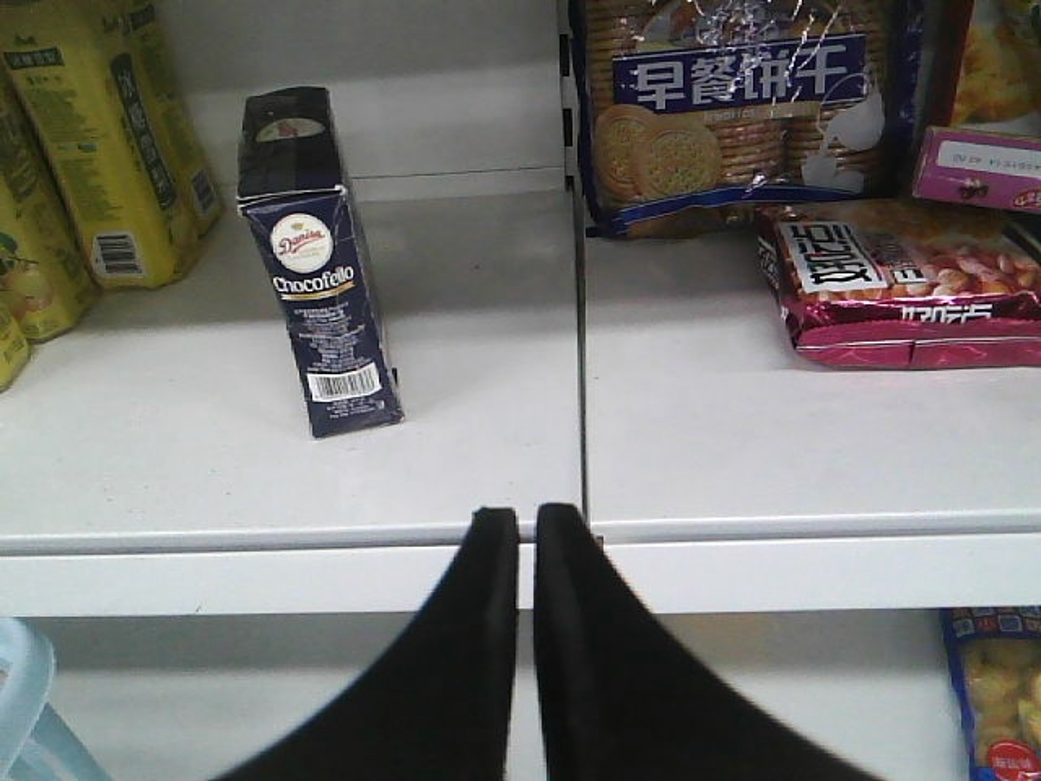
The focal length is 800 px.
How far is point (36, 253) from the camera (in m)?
0.45
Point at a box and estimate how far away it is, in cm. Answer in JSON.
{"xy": [298, 204], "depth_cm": 31.1}
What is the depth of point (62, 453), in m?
0.38
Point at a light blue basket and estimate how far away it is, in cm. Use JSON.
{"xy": [41, 749], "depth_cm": 33.2}
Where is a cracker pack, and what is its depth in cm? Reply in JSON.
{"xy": [724, 106], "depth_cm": 45.9}
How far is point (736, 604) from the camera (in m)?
0.30
